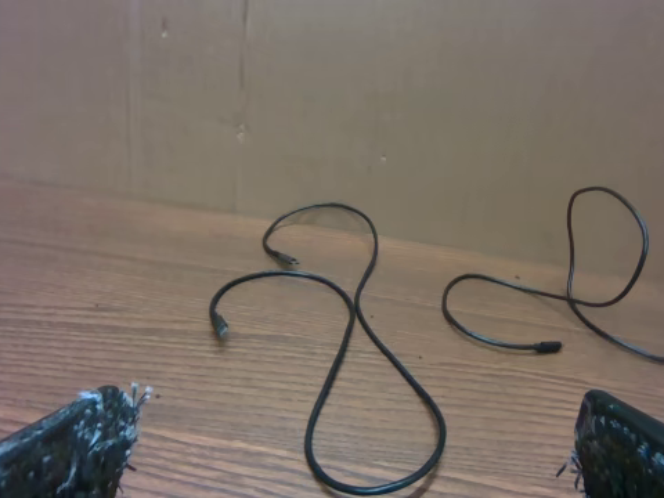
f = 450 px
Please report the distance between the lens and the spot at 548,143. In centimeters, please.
55.8 centimeters.
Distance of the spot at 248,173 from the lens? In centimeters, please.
62.2 centimeters.
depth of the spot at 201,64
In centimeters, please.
57.0 centimeters.
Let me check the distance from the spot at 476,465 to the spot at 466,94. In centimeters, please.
42.4 centimeters.
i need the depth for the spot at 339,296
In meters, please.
0.479 meters.
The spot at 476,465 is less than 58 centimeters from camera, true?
Yep.
